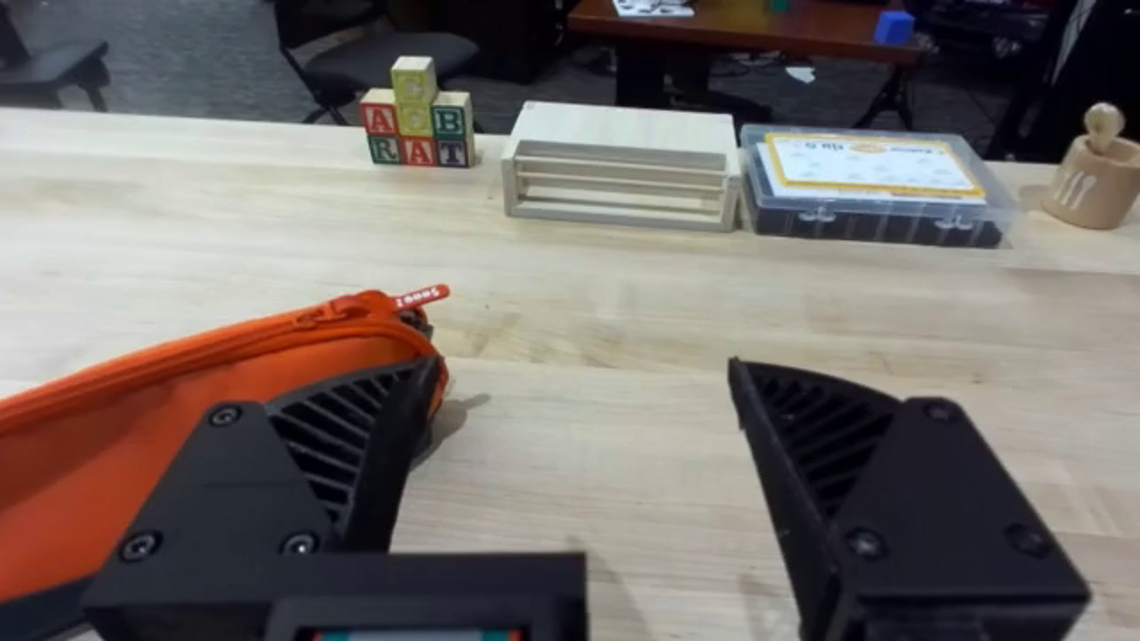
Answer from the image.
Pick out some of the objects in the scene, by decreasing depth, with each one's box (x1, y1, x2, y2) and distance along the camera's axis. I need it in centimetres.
- black chair: [274, 0, 477, 125]; 193.0 cm
- brown wooden desk: [568, 0, 921, 128]; 137.6 cm
- blue cube: [875, 11, 916, 45]; 118.7 cm
- wooden alphabet block: [369, 135, 401, 164]; 58.6 cm
- wooden alphabet block: [401, 137, 436, 166]; 58.5 cm
- wooden alphabet block: [435, 135, 476, 167]; 58.4 cm
- wooden alphabet block: [397, 103, 433, 137]; 56.7 cm
- wooden alphabet block: [360, 89, 399, 135]; 56.5 cm
- wooden alphabet block: [431, 91, 474, 139]; 56.1 cm
- wooden alphabet block: [390, 57, 438, 105]; 54.5 cm
- wooden box: [502, 101, 741, 231]; 51.4 cm
- clear plastic case: [741, 125, 1021, 247]; 49.6 cm
- orange zipper pouch: [0, 285, 449, 602]; 25.5 cm

